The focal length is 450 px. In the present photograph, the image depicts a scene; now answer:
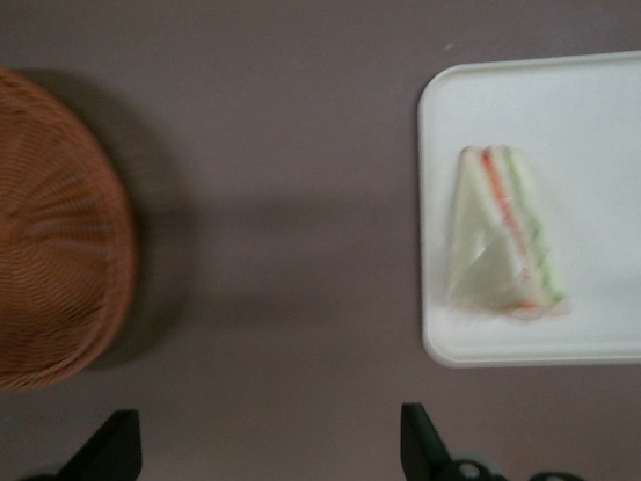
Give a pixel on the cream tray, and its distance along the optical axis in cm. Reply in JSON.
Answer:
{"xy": [612, 100], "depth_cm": 36.3}

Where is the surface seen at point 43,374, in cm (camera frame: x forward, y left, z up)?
(42.5, 26.0, -12.6)

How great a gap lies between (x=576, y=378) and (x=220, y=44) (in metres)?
0.448

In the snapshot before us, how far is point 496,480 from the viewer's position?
10.2 cm

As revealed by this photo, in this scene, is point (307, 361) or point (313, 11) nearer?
point (313, 11)

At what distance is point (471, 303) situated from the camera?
41.0 cm

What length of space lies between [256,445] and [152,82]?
37.4cm

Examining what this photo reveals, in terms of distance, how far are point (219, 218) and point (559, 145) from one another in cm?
30.7

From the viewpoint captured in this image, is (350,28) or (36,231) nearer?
(350,28)

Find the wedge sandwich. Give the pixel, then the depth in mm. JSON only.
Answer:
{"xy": [503, 233], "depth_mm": 393}

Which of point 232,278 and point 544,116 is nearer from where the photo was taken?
point 544,116

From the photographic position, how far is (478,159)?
384 millimetres

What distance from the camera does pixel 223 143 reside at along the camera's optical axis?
41.2cm

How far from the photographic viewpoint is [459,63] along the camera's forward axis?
374 millimetres

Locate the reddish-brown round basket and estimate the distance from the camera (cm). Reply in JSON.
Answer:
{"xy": [26, 228], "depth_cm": 43.6}

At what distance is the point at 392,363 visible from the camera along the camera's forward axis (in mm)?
436

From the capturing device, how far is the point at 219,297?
443 millimetres

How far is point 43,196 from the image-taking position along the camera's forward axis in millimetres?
426

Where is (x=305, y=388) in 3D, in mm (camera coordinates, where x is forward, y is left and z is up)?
(453, 15, -151)

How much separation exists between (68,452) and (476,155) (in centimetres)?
53.4
